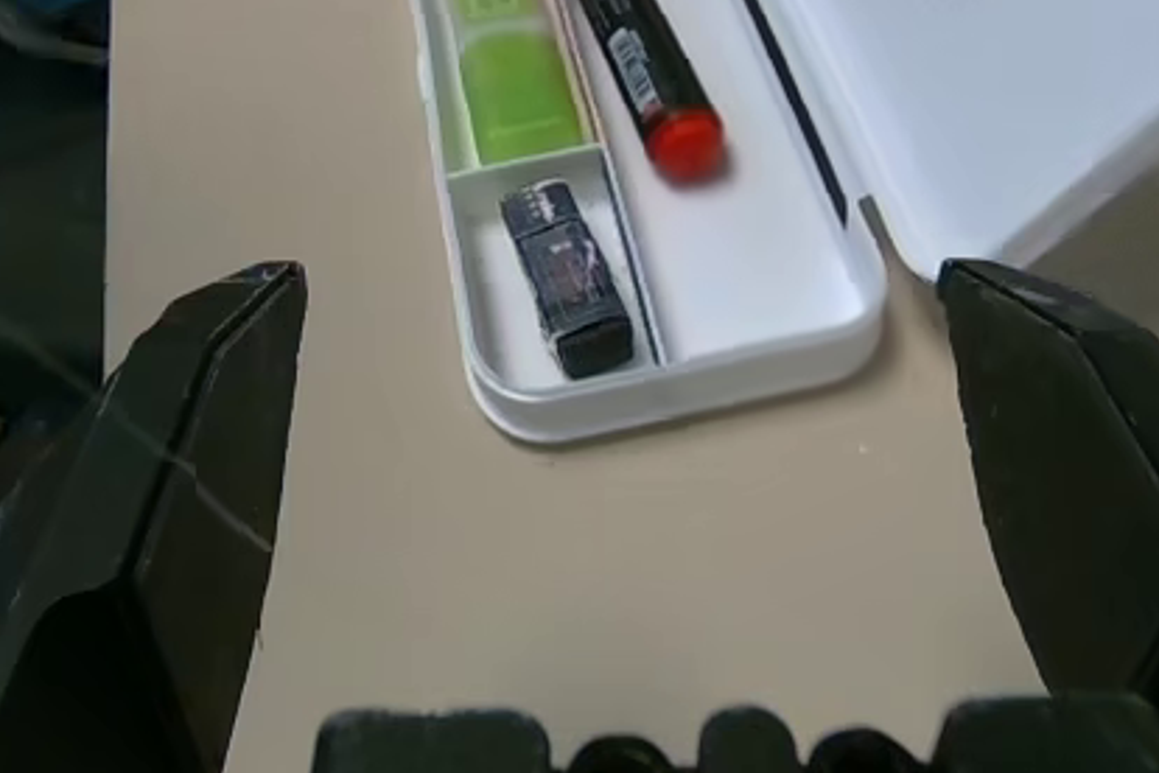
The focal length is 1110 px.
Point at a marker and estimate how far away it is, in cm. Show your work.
Position in the image: (670, 105)
Opposite edges: (593, 31), (656, 0)
Size in pixels = sqrt((656 - 593)^2 + (31 - 0)^2) = 70 px
Actual size ≈ 1.7 cm
Depth = focal length * actual size / size in pixels = 1110 * 1.7 / 70 = 27.0 cm
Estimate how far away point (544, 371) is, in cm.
22.9
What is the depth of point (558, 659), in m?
0.192
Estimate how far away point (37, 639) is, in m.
0.073
